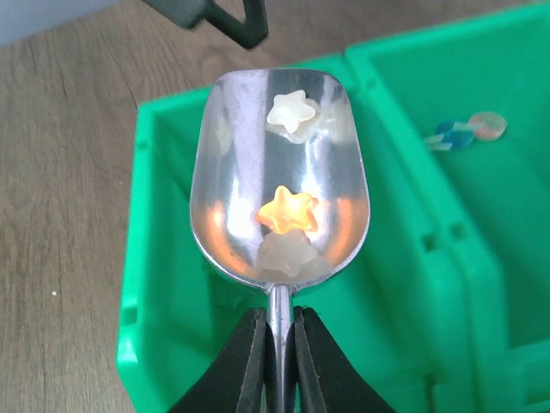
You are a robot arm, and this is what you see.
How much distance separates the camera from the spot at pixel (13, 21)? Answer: 48.2 cm.
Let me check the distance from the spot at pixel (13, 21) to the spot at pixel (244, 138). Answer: 55.9 cm.
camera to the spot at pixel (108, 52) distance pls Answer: 39.8 cm.
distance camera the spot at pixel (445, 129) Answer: 22.9 cm.
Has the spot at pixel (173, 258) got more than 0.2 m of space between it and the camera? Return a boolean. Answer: False
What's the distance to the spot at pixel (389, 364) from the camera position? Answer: 16.9 cm.
